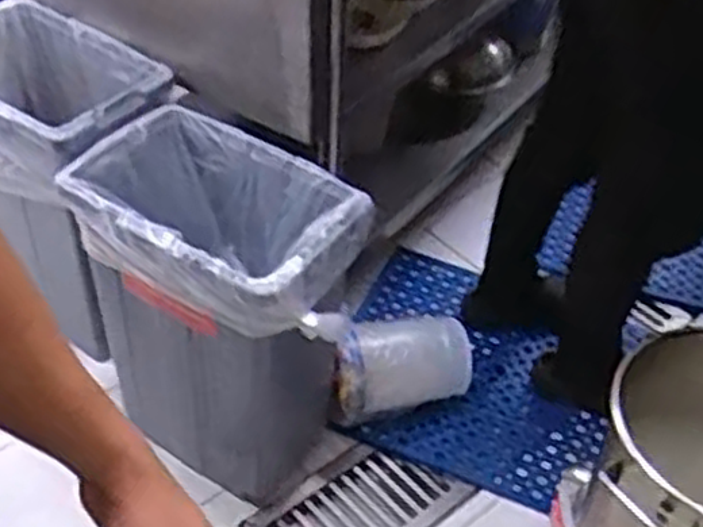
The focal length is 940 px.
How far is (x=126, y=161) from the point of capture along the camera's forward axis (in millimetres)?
1346

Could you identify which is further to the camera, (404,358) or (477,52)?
(477,52)

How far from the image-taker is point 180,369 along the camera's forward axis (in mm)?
1642

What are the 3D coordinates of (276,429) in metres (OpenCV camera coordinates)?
(-0.131, 0.290, 1.648)

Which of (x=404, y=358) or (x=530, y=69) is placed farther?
(x=530, y=69)

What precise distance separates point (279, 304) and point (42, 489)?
0.534 m

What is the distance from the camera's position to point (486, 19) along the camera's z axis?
2.185m

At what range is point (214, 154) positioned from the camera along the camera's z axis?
4.668 feet

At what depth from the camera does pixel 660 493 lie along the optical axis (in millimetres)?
916

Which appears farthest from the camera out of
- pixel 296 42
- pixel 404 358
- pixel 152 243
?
pixel 404 358

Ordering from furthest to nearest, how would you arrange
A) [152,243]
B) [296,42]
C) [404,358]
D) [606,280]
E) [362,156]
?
[362,156] → [606,280] → [404,358] → [296,42] → [152,243]

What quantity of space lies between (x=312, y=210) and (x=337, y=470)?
1.628 ft

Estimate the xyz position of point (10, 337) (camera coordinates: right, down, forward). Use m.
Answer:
(-0.187, 0.040, 0.515)

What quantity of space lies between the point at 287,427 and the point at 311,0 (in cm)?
74.4

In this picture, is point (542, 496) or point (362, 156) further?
point (362, 156)

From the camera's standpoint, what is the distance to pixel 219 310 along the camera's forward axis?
1.217m

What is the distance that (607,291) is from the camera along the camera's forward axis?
192.4 centimetres

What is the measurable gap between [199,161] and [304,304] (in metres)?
0.341

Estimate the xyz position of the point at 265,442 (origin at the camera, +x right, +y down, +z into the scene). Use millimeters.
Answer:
(-150, 313, 1646)

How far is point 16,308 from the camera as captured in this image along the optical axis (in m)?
0.507

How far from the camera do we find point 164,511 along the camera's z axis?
55.6cm

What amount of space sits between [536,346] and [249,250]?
0.635m

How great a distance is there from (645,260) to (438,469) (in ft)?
2.039
